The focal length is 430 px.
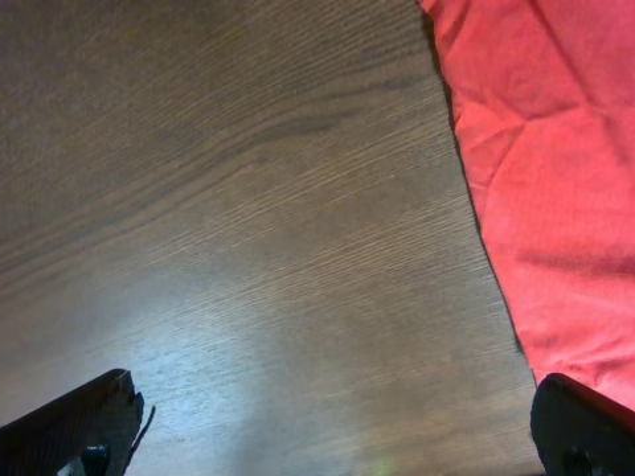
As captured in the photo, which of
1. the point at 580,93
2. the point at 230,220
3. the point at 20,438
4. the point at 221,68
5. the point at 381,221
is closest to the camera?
the point at 20,438

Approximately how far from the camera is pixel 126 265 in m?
0.32

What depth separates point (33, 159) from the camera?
0.29m

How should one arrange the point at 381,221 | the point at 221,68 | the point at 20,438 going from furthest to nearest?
the point at 381,221 → the point at 221,68 → the point at 20,438

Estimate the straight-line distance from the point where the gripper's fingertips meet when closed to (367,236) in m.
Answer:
0.18

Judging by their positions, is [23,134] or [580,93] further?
[23,134]

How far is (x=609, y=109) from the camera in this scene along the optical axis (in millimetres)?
205

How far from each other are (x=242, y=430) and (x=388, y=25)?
32.9cm

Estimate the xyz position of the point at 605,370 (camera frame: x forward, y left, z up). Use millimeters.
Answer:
(273, -189, -87)

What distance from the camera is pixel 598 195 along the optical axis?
0.23 metres

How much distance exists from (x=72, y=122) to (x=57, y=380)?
0.795 feet

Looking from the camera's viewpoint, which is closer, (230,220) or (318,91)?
(318,91)

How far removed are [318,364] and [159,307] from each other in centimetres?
12.6

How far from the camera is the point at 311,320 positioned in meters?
0.30

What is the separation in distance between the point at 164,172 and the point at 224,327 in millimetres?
121

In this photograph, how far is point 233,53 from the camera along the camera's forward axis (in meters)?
0.23

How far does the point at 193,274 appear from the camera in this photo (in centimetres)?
30.6

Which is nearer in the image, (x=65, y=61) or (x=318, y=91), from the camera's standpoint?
(x=318, y=91)

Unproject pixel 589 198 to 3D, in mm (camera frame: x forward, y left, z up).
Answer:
(228, -149, 21)

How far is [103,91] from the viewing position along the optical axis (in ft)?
0.85

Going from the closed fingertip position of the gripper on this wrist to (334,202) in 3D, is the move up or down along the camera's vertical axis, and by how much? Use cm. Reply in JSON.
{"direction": "up", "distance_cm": 5.6}

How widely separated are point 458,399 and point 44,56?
0.35 metres

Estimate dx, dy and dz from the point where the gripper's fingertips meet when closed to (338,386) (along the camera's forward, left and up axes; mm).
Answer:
(231, -12, -79)

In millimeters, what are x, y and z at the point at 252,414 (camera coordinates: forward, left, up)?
(359, 54, -147)

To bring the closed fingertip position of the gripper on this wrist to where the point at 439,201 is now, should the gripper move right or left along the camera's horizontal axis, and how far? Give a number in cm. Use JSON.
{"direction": "right", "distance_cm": 6.8}

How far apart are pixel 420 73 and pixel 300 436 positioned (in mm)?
296

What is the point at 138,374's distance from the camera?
1.194 ft
